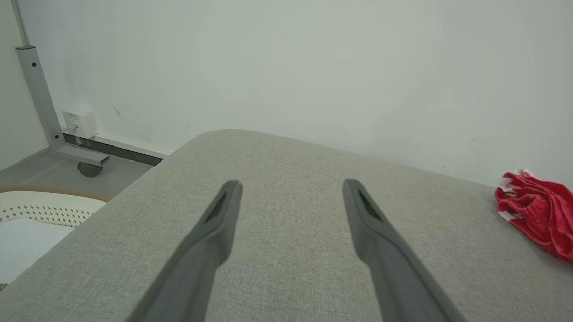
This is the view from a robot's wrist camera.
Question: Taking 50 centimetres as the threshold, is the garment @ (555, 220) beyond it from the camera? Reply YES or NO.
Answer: NO

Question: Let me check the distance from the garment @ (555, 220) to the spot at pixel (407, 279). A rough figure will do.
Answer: 32 centimetres

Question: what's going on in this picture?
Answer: two dark gripper fingers reach out over a grey surface against a white wall, with a crumpled red cloth off to the right and a white basket-like thing on the left.

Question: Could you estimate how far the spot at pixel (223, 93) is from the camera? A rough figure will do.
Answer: 72 centimetres

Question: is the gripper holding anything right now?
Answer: nothing, it's open and empty

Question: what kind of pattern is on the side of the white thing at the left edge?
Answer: rows of small dots or holes

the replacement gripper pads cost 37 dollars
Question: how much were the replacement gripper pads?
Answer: they cost 37 dollars.

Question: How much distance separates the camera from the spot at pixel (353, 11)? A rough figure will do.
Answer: 55 centimetres

